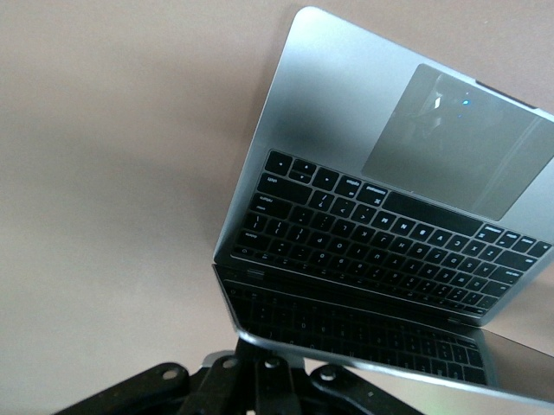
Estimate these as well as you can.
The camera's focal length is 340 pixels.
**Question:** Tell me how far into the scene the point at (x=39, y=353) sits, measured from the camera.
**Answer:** roughly 357 mm

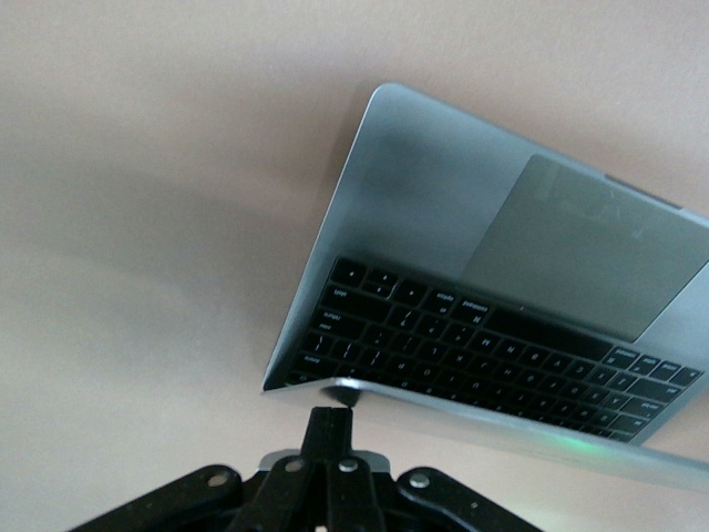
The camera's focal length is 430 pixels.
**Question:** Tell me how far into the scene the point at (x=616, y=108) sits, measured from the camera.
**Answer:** roughly 206 mm

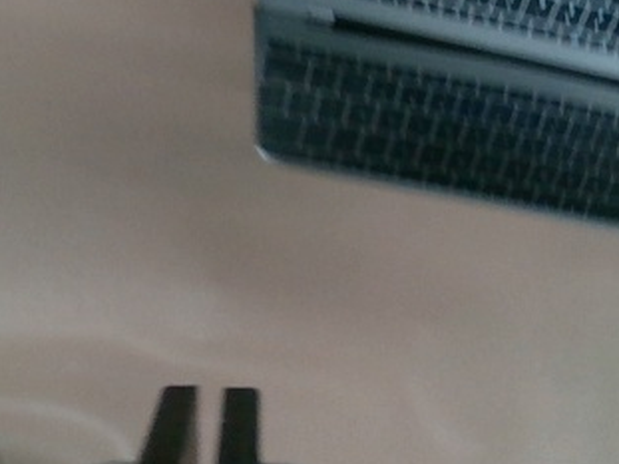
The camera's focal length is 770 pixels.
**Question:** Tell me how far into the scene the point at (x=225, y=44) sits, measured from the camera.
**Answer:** roughly 454 mm

